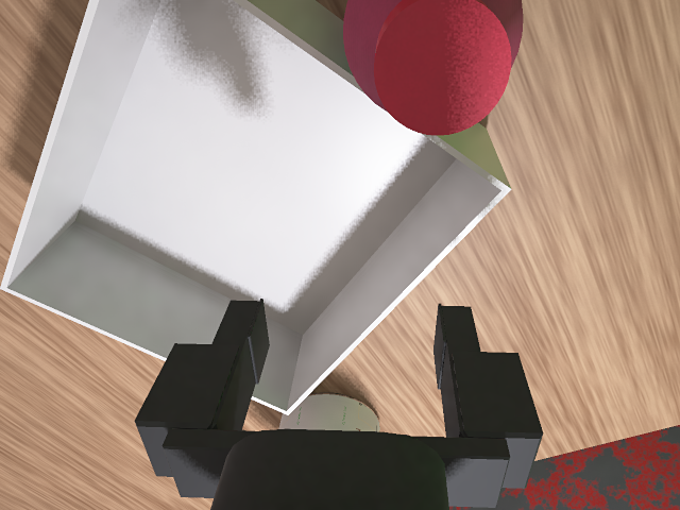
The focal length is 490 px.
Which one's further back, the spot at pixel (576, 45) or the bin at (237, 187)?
the bin at (237, 187)

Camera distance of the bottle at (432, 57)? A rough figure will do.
approx. 10 centimeters

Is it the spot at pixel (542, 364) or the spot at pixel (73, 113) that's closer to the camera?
the spot at pixel (73, 113)

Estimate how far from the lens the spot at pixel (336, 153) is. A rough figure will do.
approx. 24 centimeters

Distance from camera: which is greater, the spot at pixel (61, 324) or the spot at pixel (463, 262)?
the spot at pixel (61, 324)

